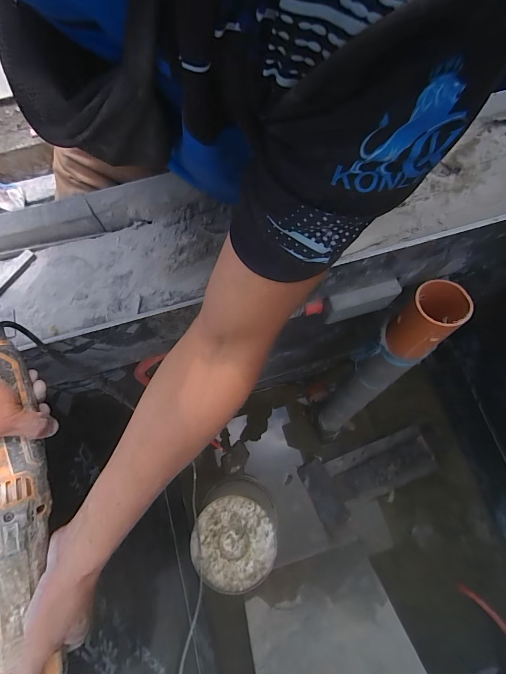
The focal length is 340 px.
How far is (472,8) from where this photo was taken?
11.7 centimetres

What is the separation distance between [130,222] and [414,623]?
5.219ft

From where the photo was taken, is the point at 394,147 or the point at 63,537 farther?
the point at 63,537

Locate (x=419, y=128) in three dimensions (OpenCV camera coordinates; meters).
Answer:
(0.079, -0.099, 0.159)

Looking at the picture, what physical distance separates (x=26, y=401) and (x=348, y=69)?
14.49 inches

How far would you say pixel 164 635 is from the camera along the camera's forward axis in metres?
0.855

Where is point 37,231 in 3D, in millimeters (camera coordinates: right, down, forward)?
(-313, -153, 480)

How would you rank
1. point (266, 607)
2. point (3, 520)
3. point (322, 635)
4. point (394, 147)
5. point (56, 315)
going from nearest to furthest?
1. point (394, 147)
2. point (3, 520)
3. point (56, 315)
4. point (322, 635)
5. point (266, 607)

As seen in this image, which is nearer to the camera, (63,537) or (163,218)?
(63,537)

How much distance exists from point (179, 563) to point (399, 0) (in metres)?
1.340

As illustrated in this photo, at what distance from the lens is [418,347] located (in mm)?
570

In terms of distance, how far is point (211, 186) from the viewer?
36.8cm

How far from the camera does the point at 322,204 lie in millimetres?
194

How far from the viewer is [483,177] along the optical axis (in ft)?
1.697

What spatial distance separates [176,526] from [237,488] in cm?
26.3

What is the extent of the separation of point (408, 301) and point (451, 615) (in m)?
1.255

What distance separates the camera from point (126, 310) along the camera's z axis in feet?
1.549

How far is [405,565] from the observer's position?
125.0cm

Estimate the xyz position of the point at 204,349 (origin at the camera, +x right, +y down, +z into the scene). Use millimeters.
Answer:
(-43, 10, 295)

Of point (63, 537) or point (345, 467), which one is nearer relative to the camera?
point (63, 537)

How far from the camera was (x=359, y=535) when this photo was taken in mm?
1258

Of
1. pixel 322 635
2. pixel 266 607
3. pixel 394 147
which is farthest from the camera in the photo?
pixel 266 607

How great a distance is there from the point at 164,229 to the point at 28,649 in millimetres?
483
